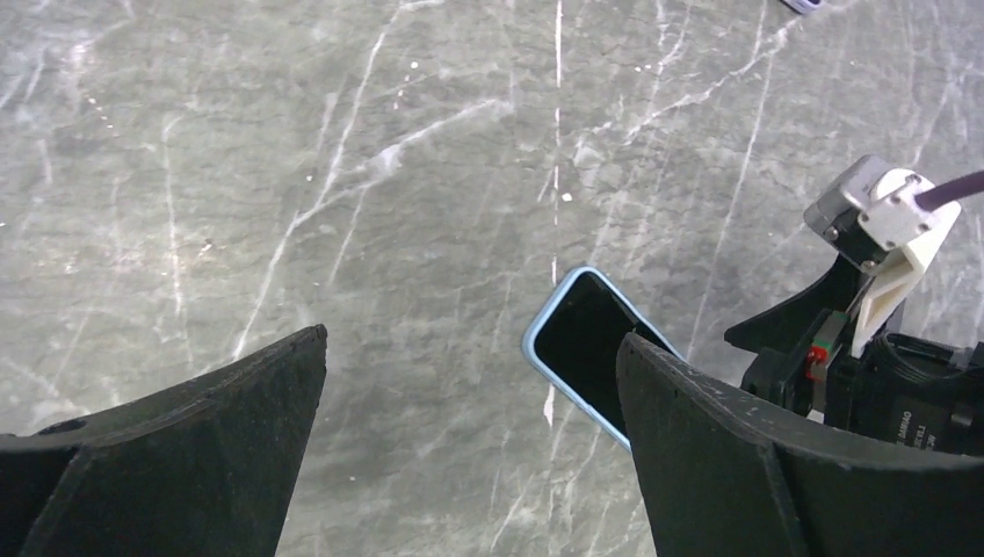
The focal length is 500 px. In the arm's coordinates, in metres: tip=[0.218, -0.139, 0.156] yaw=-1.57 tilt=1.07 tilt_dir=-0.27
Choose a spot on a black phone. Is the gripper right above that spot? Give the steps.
Black phone: pixel (588, 316)
Spot straight below the gripper: (365, 338)
Error right in the picture ≈ 0.147 m
Error up in the picture ≈ 0.017 m
Picture right, in the arm's axes = (cos(yaw), sin(yaw)) = (cos(-1.57), sin(-1.57)) = (0.001, -1.000)
Picture up, in the arm's axes = (-sin(yaw), cos(yaw)) = (1.000, 0.001)
Move = error right × picture right + error up × picture up = 0.147 × (0.001, -1.000) + 0.017 × (1.000, 0.001) = (0.017, -0.147) m
Goal = tip + move = (0.218, -0.139) + (0.017, -0.147) = (0.235, -0.286) m
Distance to move = √(0.017² + (-0.147)²) = 0.148 m
Lined up (within 0.02 m)? 0.148 ≥ 0.02, so no
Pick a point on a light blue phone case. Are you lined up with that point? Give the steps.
Light blue phone case: pixel (579, 272)
Spot straight below the gripper: (365, 338)
Error right in the picture ≈ 0.140 m
Error up in the picture ≈ 0.046 m
Picture right, in the arm's axes = (cos(yaw), sin(yaw)) = (cos(-1.57), sin(-1.57)) = (0.001, -1.000)
Picture up, in the arm's axes = (-sin(yaw), cos(yaw)) = (1.000, 0.001)
Move = error right × picture right + error up × picture up = 0.140 × (0.001, -1.000) + 0.046 × (1.000, 0.001) = (0.046, -0.140) m
Goal = tip + move = (0.218, -0.139) + (0.046, -0.140) = (0.264, -0.279) m
Distance to move = √(0.046² + (-0.140)²) = 0.147 m
Lined up (within 0.02 m)? 0.147 ≥ 0.02, so no
